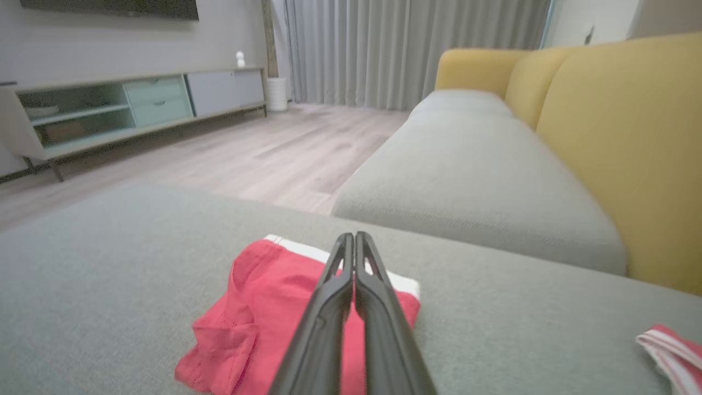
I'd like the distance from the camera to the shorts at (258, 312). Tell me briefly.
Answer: Maybe 203 millimetres.
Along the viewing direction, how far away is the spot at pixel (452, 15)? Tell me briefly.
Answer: Roughly 2857 millimetres.
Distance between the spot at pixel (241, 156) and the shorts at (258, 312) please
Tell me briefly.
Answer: Best guess: 1835 millimetres.
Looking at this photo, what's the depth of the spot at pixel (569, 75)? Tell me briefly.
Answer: 980 millimetres, roughly.
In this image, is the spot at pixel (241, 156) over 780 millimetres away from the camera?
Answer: Yes.
